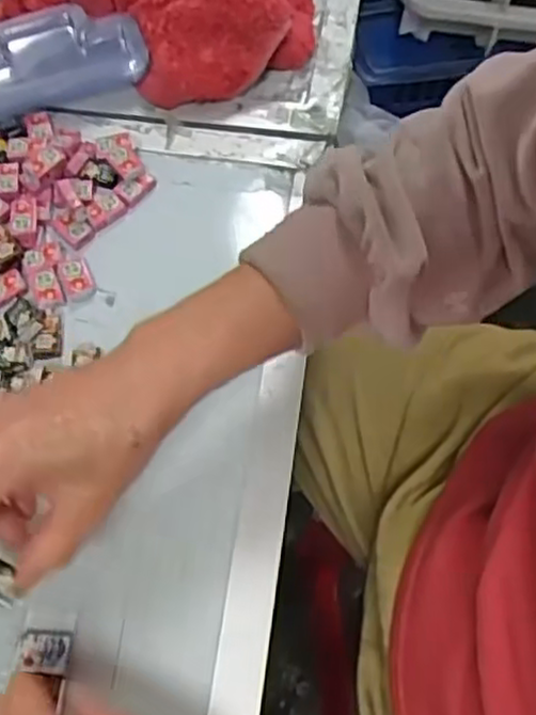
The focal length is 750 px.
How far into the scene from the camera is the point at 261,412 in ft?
1.445

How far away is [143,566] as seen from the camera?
400mm

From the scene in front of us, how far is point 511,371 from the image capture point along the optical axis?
486 mm

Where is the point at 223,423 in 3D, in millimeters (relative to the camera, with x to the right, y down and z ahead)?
(-26, 37, 432)

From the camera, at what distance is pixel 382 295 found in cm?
33.5

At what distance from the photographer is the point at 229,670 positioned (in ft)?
1.263

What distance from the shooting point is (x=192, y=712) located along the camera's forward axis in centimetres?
36.8

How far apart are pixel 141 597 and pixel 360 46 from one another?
2.252 ft

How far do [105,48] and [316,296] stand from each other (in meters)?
0.295

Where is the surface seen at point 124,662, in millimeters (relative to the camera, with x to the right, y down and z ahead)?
(-70, 147, 376)

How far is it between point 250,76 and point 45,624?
0.359 meters

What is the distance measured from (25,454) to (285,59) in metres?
0.345

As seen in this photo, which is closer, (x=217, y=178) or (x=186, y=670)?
(x=186, y=670)

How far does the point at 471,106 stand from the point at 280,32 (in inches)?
7.99

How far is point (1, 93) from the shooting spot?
50.1cm

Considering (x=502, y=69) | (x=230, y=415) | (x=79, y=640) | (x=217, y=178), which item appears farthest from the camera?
(x=217, y=178)

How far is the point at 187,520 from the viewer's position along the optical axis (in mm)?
414

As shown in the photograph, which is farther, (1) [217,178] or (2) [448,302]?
(1) [217,178]

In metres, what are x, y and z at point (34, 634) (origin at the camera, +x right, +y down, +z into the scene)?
(-0.115, 0.135, 0.377)

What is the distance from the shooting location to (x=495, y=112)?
323 millimetres

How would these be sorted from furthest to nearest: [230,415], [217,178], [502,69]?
[217,178], [230,415], [502,69]

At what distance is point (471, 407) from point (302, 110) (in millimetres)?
229
